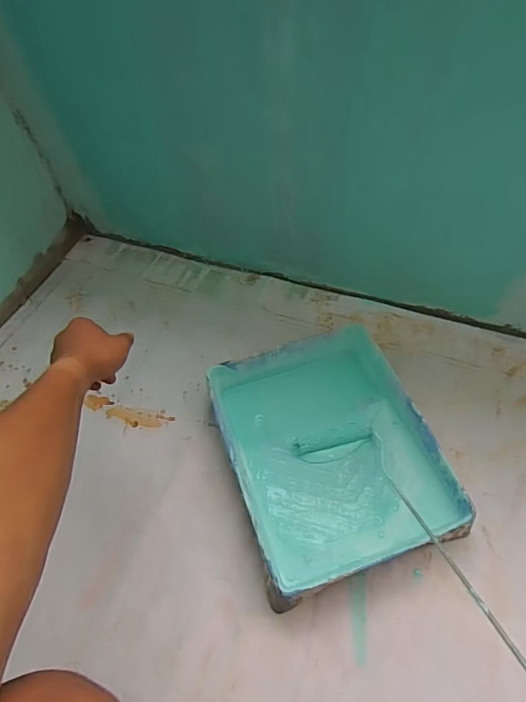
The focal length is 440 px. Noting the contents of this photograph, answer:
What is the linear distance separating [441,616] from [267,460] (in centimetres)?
29.6

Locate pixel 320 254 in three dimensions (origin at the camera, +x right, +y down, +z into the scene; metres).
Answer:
(0.104, -0.174, 0.796)

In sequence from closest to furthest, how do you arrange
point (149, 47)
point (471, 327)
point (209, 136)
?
point (149, 47)
point (209, 136)
point (471, 327)

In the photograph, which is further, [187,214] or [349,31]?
[187,214]

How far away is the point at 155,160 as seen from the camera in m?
0.773

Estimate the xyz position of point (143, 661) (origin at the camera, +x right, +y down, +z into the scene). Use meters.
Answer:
(-0.140, 0.368, 0.511)

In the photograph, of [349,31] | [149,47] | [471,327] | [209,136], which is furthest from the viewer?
[471,327]

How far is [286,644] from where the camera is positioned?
0.516 metres

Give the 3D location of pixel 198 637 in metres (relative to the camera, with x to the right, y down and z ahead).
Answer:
(-0.079, 0.353, 0.530)

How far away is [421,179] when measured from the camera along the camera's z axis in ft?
2.025

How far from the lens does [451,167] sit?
58.3cm

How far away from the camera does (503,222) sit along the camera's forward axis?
0.589 metres

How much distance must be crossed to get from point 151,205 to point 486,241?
0.596m

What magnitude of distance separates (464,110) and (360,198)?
18.8 centimetres

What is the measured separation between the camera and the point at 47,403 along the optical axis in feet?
1.143

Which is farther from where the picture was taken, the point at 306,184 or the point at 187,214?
the point at 187,214

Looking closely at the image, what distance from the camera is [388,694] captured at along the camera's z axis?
48.0 centimetres

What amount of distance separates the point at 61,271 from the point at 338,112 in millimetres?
611

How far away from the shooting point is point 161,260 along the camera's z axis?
0.909m

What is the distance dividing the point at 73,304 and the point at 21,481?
2.093 feet

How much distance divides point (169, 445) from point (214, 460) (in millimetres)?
78

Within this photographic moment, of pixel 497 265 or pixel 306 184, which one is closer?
pixel 497 265

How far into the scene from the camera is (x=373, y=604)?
1.744ft
